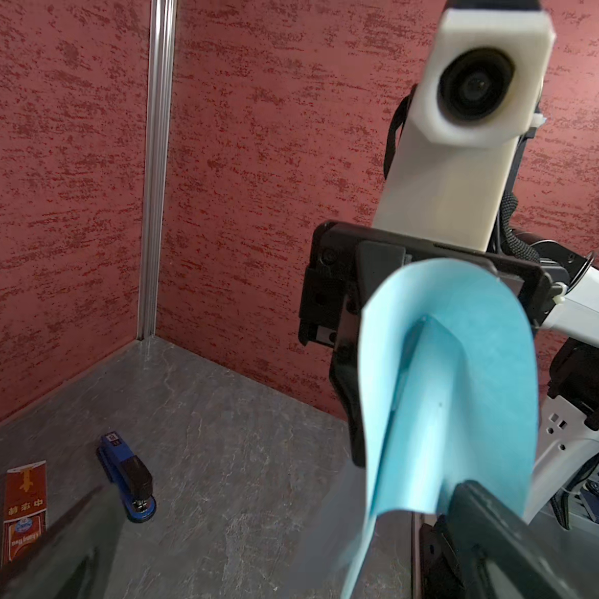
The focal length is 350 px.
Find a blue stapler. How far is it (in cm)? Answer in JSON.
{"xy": [127, 471], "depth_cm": 52.4}
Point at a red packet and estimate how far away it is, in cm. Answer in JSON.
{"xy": [25, 490], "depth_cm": 49.7}
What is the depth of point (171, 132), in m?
0.774
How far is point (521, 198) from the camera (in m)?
0.606
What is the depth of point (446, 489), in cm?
9.2
